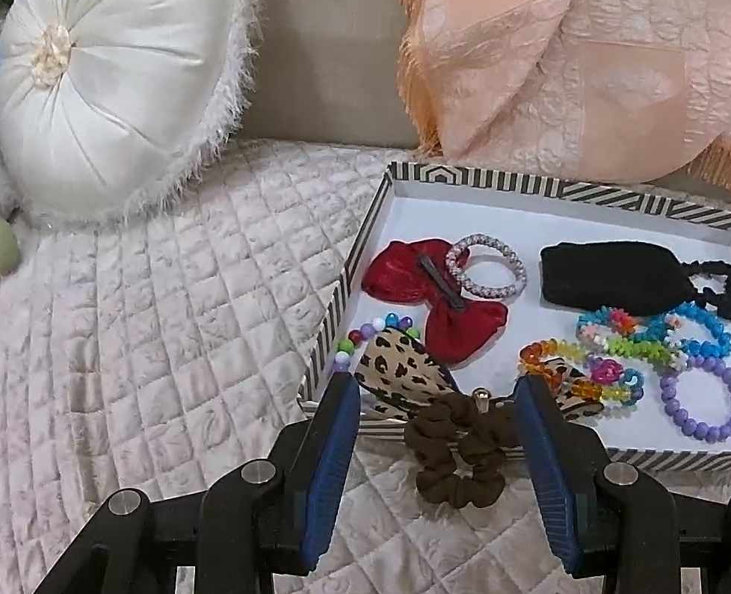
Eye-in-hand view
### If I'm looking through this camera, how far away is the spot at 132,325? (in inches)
Looks like 13.6 in.

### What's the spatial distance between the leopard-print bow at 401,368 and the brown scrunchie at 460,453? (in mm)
60 mm or so.

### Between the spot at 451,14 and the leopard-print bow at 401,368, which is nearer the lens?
The closer one is the leopard-print bow at 401,368.

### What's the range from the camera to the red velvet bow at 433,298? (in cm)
That's 31.1 cm.

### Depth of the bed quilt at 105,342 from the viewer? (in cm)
Close to 33.6 cm.

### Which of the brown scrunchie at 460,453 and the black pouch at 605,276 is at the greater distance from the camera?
The black pouch sits farther back.

